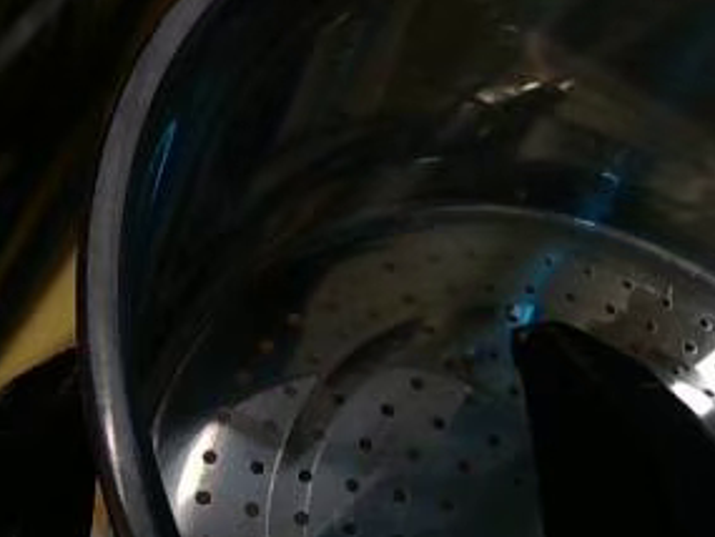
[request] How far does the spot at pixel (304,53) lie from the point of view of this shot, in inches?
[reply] 5.7 inches.
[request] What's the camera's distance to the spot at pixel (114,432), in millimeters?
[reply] 79 millimeters.
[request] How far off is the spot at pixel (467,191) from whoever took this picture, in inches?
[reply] 7.0 inches.
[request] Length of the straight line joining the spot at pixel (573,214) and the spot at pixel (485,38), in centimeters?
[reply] 3.7 centimeters.
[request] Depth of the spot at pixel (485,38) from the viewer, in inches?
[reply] 6.4 inches.
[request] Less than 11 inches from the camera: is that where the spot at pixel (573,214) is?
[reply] Yes.
